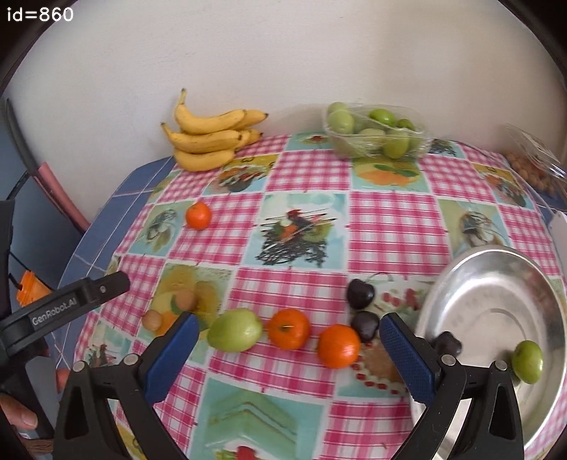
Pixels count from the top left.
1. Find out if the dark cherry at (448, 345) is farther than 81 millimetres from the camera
Yes
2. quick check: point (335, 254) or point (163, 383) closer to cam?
point (163, 383)
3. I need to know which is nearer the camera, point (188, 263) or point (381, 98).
point (188, 263)
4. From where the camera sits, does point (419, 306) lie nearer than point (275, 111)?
Yes
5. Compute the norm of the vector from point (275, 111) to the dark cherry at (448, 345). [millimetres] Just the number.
482
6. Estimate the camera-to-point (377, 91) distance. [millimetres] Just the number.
314
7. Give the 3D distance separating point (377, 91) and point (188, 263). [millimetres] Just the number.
448
